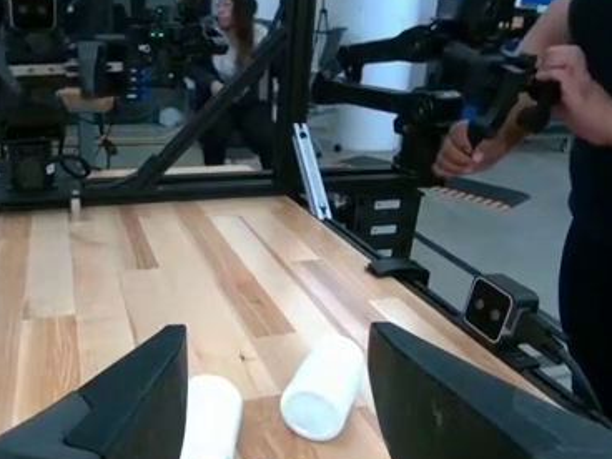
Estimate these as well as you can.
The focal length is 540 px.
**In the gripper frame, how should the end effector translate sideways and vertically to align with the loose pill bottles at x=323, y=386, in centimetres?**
It's 4.3 centimetres to the right and 13.2 centimetres down in the gripper's frame.

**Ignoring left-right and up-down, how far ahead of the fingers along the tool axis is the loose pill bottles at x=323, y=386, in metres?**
It's 0.185 metres.

